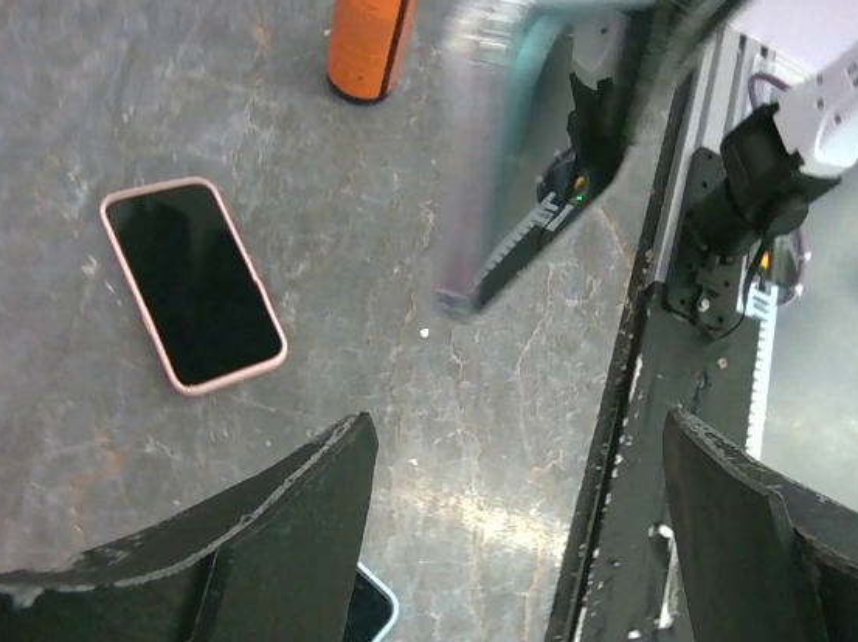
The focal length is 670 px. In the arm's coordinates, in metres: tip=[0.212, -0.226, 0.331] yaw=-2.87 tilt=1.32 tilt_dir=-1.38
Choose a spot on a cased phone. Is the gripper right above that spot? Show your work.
Cased phone: at (199, 293)
Spot straight below the gripper: (370, 573)
Error right in the image ~ -0.132 m
Error up in the image ~ 0.172 m
Image right, in the arm's axes = (cos(yaw), sin(yaw)) = (cos(-2.87), sin(-2.87)) = (-0.963, -0.268)
Image up, in the arm's axes = (-sin(yaw), cos(yaw)) = (0.268, -0.963)
Move = error right * image right + error up * image up = -0.132 * (-0.963, -0.268) + 0.172 * (0.268, -0.963) = (0.173, -0.130) m
Goal = tip + move = (0.212, -0.226) + (0.173, -0.130) = (0.385, -0.356) m
Distance to move = sqrt(0.173**2 + (-0.130)**2) = 0.216 m
Lined up (within 0.02 m)? 0.216 >= 0.02, so no
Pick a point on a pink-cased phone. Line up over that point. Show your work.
Pink-cased phone: at (121, 196)
Spot straight below the gripper: (370, 573)
Error right in the image ~ -0.193 m
Error up in the image ~ 0.235 m
Image right, in the arm's axes = (cos(yaw), sin(yaw)) = (cos(-2.87), sin(-2.87)) = (-0.963, -0.268)
Image up, in the arm's axes = (-sin(yaw), cos(yaw)) = (0.268, -0.963)
Move = error right * image right + error up * image up = -0.193 * (-0.963, -0.268) + 0.235 * (0.268, -0.963) = (0.249, -0.175) m
Goal = tip + move = (0.212, -0.226) + (0.249, -0.175) = (0.461, -0.401) m
Distance to move = sqrt(0.249**2 + (-0.175)**2) = 0.304 m
Lined up before moving (within 0.02 m)? 0.304 >= 0.02, so no
